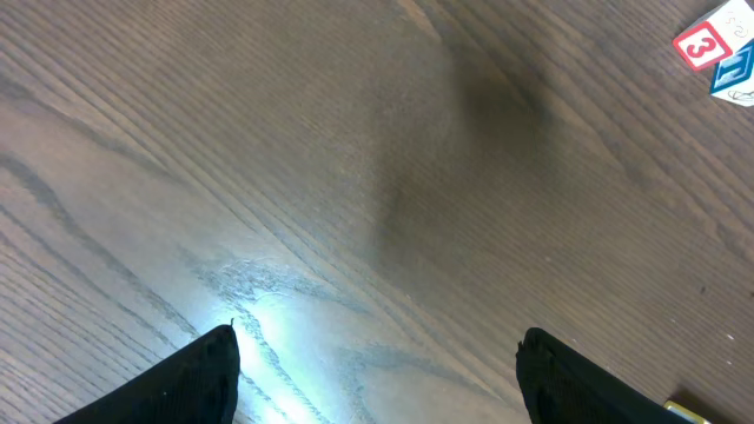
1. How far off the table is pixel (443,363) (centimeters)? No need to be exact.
0 cm
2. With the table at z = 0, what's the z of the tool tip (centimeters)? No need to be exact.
16 cm
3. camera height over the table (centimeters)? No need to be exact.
26 cm
